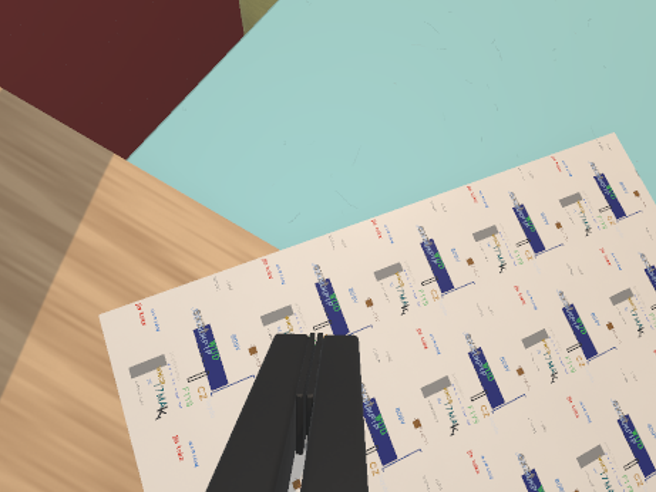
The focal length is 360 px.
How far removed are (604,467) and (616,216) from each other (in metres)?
0.130

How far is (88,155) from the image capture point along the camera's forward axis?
6.84 inches

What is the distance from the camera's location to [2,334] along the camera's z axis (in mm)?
156

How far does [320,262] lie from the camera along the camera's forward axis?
0.176m

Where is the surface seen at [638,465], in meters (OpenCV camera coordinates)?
(0.151, 0.106, 0.174)

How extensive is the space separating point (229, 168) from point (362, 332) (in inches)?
4.12

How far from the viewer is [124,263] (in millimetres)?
167

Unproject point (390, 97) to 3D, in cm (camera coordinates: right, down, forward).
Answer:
(3.6, -8.6, 19.9)

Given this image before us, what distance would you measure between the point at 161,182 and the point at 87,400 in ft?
0.323

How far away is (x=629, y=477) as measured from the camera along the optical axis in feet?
0.566

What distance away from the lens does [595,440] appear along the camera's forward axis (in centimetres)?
17.4

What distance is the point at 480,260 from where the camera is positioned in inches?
7.27

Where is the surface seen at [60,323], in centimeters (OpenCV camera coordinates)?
(-11.5, 3.3, 15.9)

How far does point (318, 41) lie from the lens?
0.659 feet

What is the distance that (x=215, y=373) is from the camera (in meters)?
0.162
